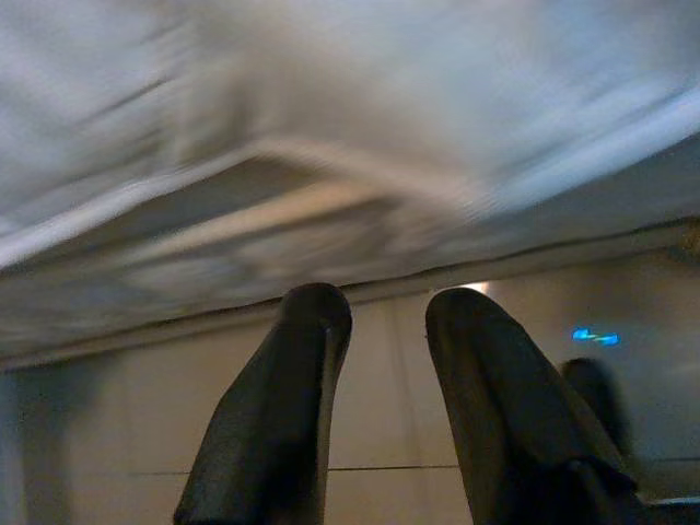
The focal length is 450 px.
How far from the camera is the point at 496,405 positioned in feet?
0.211

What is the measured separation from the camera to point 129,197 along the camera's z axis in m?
0.123

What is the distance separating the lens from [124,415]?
0.859m

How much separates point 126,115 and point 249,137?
28mm

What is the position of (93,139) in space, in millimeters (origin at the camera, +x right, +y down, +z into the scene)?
(-63, -30, 107)

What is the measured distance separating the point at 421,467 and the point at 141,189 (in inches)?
24.75

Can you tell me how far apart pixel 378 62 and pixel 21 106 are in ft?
0.283

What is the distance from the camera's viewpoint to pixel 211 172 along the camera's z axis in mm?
117

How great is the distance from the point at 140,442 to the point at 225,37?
3.072ft

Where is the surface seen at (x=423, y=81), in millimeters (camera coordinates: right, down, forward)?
(13, -34, 83)

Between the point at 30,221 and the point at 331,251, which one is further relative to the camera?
the point at 331,251

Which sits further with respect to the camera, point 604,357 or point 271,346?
point 604,357

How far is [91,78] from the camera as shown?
96 millimetres

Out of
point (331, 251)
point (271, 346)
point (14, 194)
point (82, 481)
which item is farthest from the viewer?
point (82, 481)

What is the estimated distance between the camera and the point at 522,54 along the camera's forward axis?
0.264 feet

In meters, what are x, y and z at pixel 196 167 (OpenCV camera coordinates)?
(-0.041, -0.025, 0.115)

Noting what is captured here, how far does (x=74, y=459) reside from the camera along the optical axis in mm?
907

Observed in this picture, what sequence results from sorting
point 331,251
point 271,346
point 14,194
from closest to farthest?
point 271,346
point 14,194
point 331,251

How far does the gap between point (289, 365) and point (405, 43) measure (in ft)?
0.193

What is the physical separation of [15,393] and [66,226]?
102.1cm

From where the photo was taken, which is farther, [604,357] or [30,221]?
[604,357]

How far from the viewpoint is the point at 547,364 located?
7.1 centimetres

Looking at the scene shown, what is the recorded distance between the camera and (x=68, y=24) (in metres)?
0.091
